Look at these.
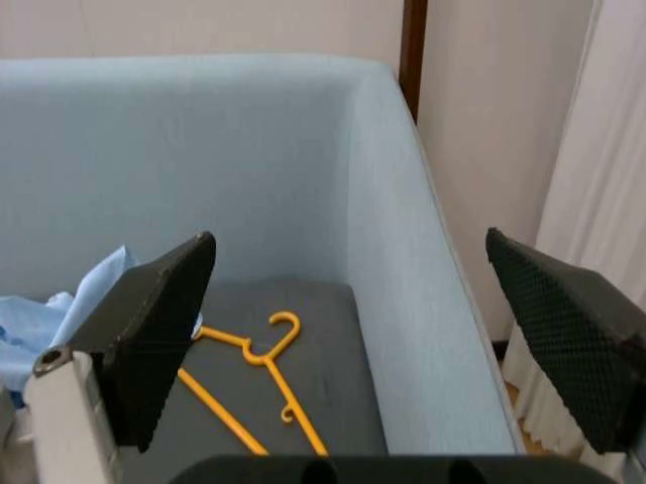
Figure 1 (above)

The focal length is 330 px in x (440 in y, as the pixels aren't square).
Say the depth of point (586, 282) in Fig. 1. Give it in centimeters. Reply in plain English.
The camera is 8.7 centimetres from point (586, 282) in Fig. 1.
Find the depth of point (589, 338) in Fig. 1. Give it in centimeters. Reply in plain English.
Around 7.6 centimetres.
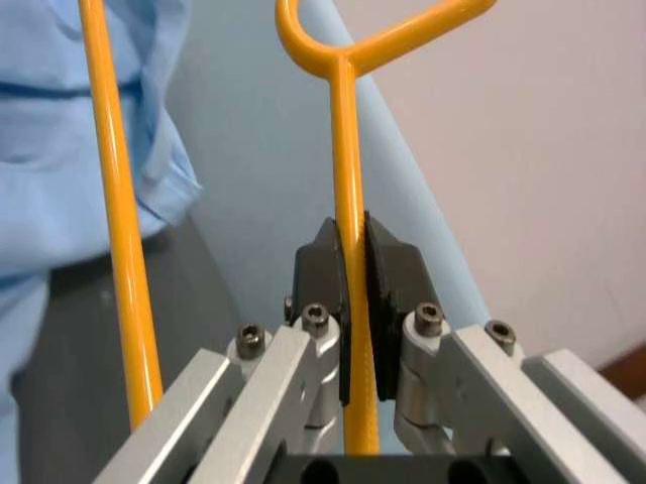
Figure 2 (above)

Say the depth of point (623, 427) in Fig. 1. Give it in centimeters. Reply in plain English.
That's 7.1 centimetres.
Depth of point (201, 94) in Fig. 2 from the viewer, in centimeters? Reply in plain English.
I'd say 61.5 centimetres.
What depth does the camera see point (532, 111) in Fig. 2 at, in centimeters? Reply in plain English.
I'd say 55.7 centimetres.
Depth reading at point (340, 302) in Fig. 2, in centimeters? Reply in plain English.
It's about 9.5 centimetres away.
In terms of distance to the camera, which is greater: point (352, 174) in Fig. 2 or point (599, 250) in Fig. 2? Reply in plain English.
Looks like point (599, 250) in Fig. 2.
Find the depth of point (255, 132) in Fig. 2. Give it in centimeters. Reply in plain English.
Maybe 59.0 centimetres.
